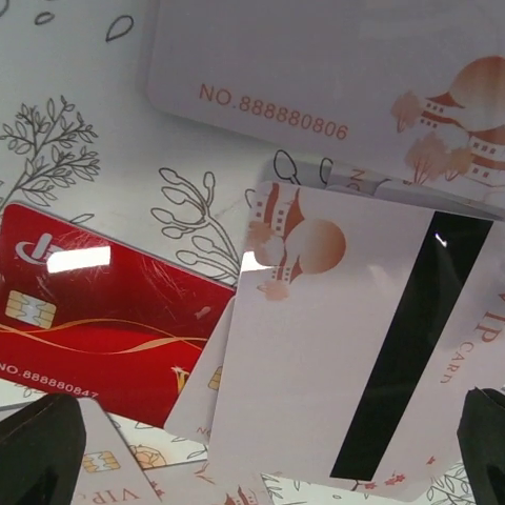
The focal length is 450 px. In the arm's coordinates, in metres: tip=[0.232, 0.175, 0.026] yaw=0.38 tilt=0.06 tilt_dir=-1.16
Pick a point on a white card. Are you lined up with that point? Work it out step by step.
White card: at (188, 421)
Going straight down, the gripper lands at: (276, 359)
Error right in the image ≈ -0.025 m
Error up in the image ≈ -0.025 m
Image right, in the arm's axes = (cos(yaw), sin(yaw)) = (cos(0.38), sin(0.38)) = (0.929, 0.371)
Image up, in the arm's axes = (-sin(yaw), cos(yaw)) = (-0.371, 0.929)
Move = error right × image right + error up × image up = -0.025 × (0.929, 0.371) + (-0.025) × (-0.371, 0.929) = (-0.014, -0.033) m
New position = tip + move = (0.232, 0.175) + (-0.014, -0.033) = (0.218, 0.142) m
Length of the move = √((-0.014)² + (-0.033)²) = 0.036 m
Lined up (within 0.02 m)? 0.036 ≥ 0.02, so no
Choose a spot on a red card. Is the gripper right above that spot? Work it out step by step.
Red card: at (102, 316)
Going straight down, the gripper lands at: (276, 359)
Error right in the image ≈ -0.041 m
Error up in the image ≈ 0.012 m
Image right, in the arm's axes = (cos(yaw), sin(yaw)) = (cos(0.38), sin(0.38)) = (0.929, 0.371)
Image up, in the arm's axes = (-sin(yaw), cos(yaw)) = (-0.371, 0.929)
Move = error right × image right + error up × image up = -0.041 × (0.929, 0.371) + 0.012 × (-0.371, 0.929) = (-0.043, -0.004) m
New position = tip + move = (0.232, 0.175) + (-0.043, -0.004) = (0.189, 0.171) m
Length of the move = √((-0.043)² + (-0.004)²) = 0.043 m
Lined up (within 0.02 m)? 0.043 ≥ 0.02, so no
